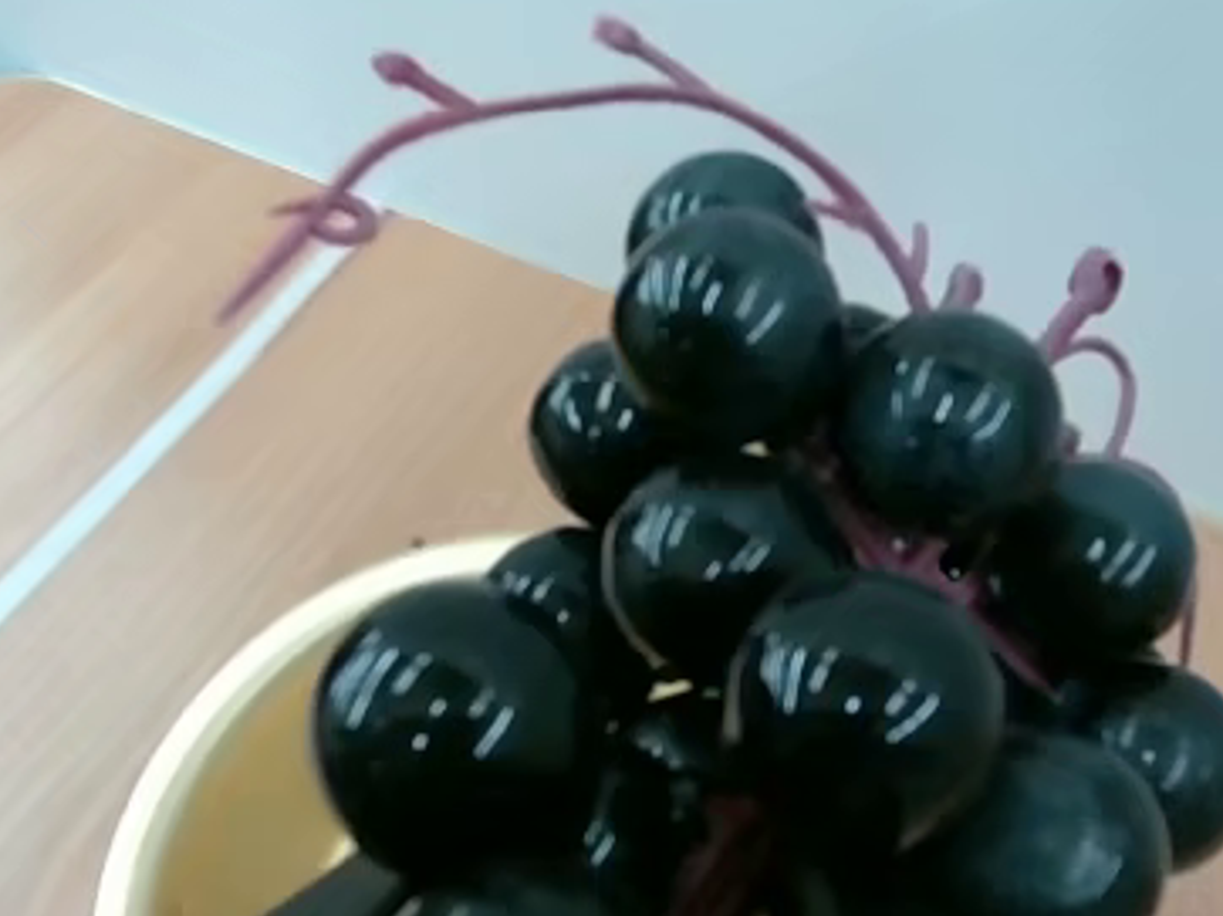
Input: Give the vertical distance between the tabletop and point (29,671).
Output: 0.000 m.
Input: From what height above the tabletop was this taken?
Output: 0.336 m.
